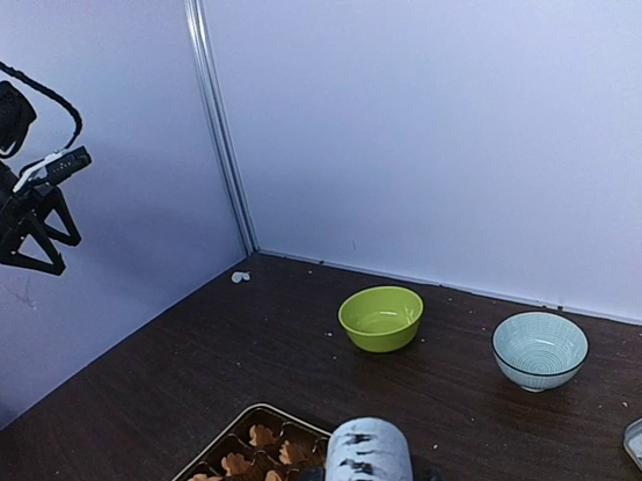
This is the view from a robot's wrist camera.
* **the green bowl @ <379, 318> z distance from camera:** 22.3 in
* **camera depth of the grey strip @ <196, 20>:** 26.3 in
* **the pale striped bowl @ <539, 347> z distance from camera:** 17.4 in
